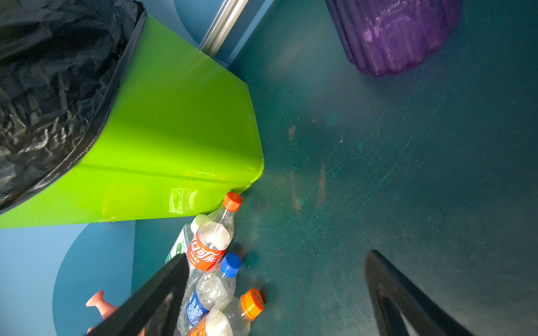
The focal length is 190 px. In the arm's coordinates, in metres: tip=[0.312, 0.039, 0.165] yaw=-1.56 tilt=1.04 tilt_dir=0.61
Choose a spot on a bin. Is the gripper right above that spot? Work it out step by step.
Bin: pixel (174, 131)
Where the gripper would land: (368, 240)
Gap right in the image ≈ -0.150 m
Gap up in the image ≈ 0.115 m
Image right, in the arm's axes = (cos(yaw), sin(yaw)) = (cos(-1.56), sin(-1.56)) = (0.011, -1.000)
Image up, in the arm's axes = (-sin(yaw), cos(yaw)) = (1.000, 0.011)
Move = gap right × image right + gap up × image up = -0.150 × (0.011, -1.000) + 0.115 × (1.000, 0.011) = (0.113, 0.151) m
Target = tip + move = (0.312, 0.039) + (0.113, 0.151) = (0.425, 0.190) m
Length of the move = √(0.113² + 0.151²) = 0.189 m
Lined up (within 0.02 m)? 0.189 ≥ 0.02, so no
